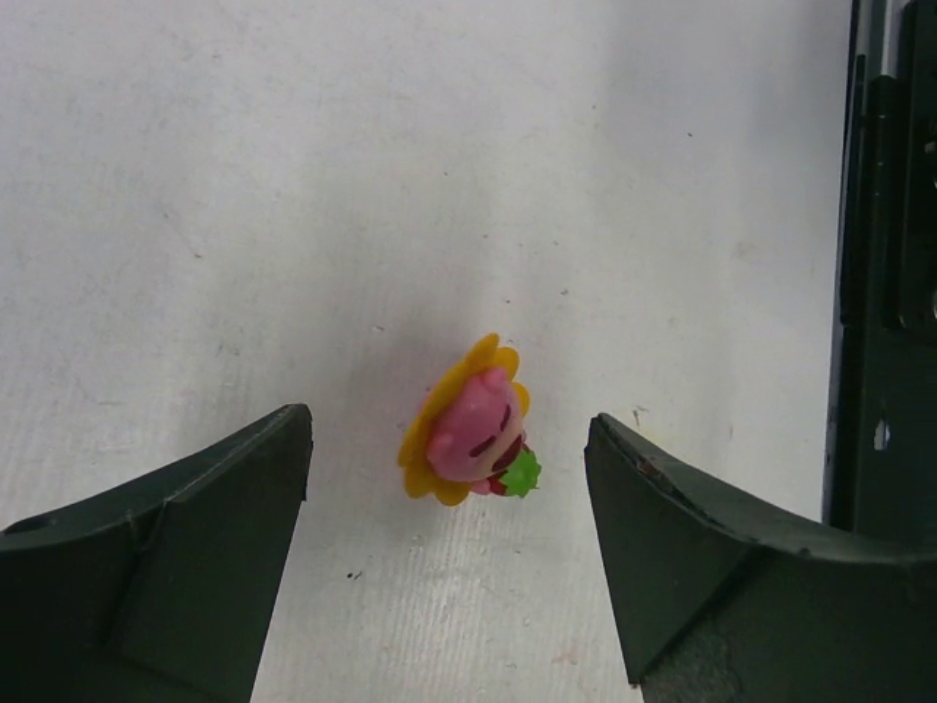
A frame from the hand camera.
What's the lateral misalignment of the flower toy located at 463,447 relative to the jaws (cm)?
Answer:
0.4cm to the right
